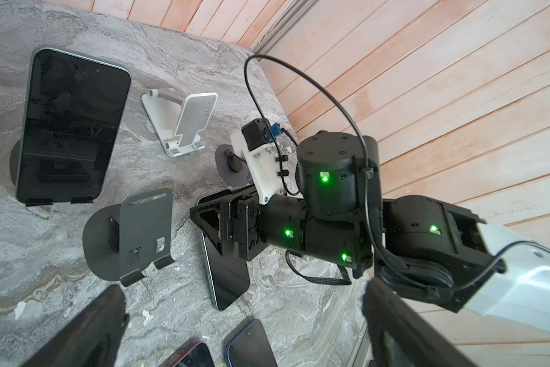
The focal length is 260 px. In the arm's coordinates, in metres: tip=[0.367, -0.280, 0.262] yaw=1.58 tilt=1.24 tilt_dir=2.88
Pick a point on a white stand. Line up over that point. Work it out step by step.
White stand: pixel (186, 123)
Spot straight below the gripper: (81, 344)
Offset right in the picture ≈ 0.040 m
Offset up in the picture ≈ 0.250 m
Picture right, in the arm's axes = (cos(yaw), sin(yaw)) = (cos(1.58), sin(1.58)) = (-0.009, 1.000)
Picture up, in the arm's axes = (-sin(yaw), cos(yaw)) = (-1.000, -0.009)
Move = offset right × picture right + offset up × picture up = 0.040 × (-0.009, 1.000) + 0.250 × (-1.000, -0.009) = (-0.250, 0.038) m
Goal = tip + move = (0.367, -0.280) + (-0.250, 0.038) = (0.117, -0.242) m
Distance to move = √((-0.250)² + 0.038²) = 0.253 m
Already lined up (within 0.02 m)? 0.253 ≥ 0.02, so no
